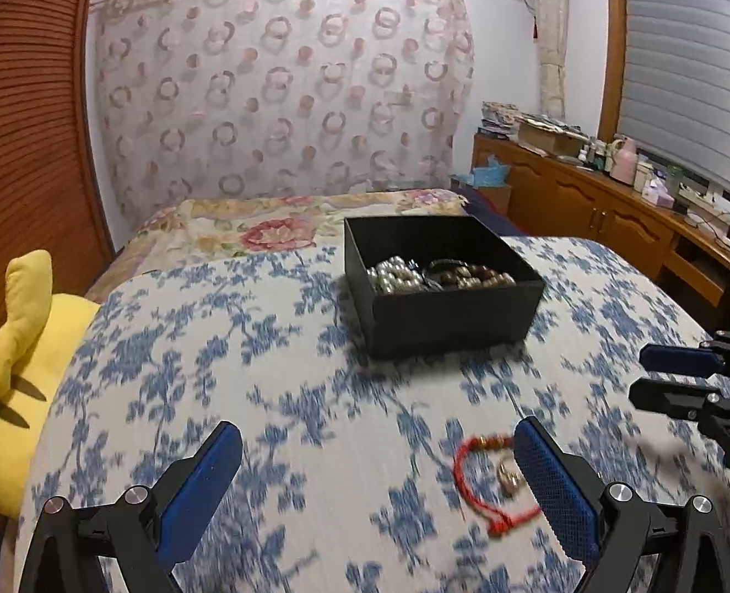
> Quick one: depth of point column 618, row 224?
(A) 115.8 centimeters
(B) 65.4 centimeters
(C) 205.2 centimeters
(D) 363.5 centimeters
A
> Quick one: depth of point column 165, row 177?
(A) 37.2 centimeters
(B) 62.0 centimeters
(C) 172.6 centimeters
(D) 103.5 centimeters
C
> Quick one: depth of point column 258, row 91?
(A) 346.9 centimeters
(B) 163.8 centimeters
B
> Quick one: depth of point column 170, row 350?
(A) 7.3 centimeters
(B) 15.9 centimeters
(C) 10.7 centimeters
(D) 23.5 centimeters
D
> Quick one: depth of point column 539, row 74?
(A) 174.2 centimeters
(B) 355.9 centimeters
A
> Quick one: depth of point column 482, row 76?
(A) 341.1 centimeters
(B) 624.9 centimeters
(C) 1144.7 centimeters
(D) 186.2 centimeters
D
